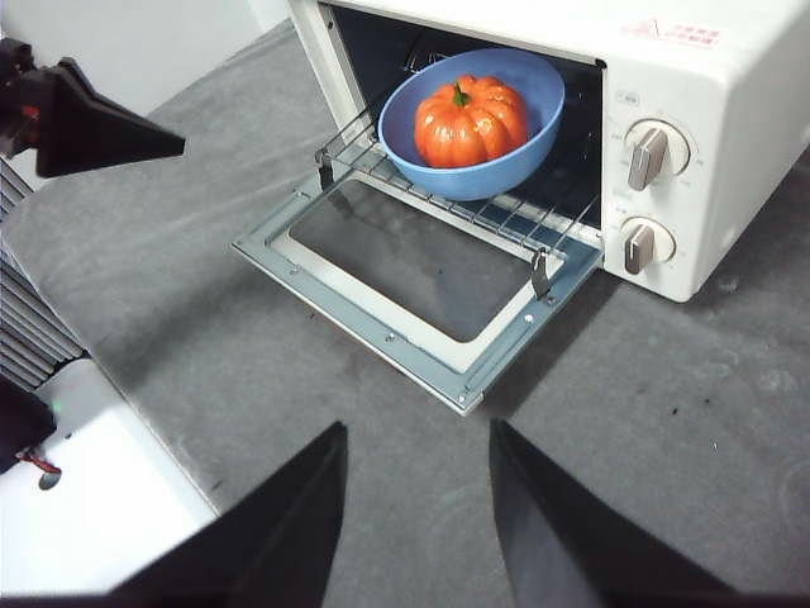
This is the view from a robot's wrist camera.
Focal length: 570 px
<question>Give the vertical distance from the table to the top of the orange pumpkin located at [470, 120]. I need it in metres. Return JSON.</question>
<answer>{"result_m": 0.143}</answer>
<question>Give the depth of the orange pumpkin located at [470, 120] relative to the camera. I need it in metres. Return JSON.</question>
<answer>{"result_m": 0.392}</answer>
